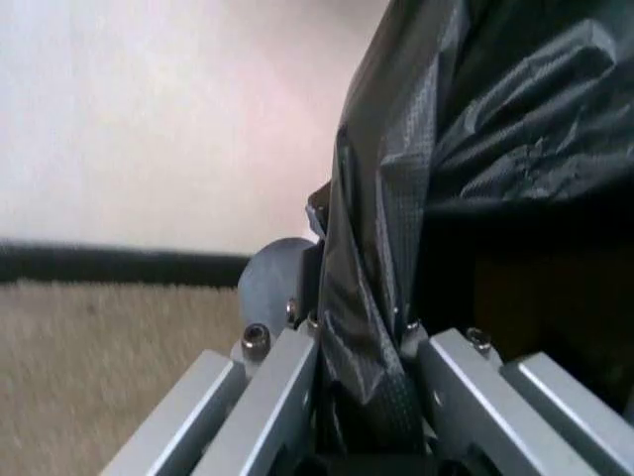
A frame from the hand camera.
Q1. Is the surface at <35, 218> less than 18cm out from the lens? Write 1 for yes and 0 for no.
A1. 0

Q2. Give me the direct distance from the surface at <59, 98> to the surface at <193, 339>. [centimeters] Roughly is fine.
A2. 26cm

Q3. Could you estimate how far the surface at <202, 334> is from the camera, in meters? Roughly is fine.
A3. 0.45m

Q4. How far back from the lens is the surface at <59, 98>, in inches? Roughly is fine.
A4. 12in

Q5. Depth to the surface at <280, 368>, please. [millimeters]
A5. 80mm

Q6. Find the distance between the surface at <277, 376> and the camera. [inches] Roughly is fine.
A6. 3in

